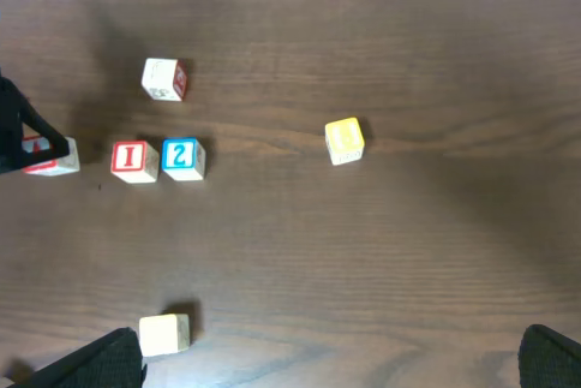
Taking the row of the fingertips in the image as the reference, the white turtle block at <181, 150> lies above it.
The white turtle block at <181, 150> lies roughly 30.3 centimetres from the fingertips.
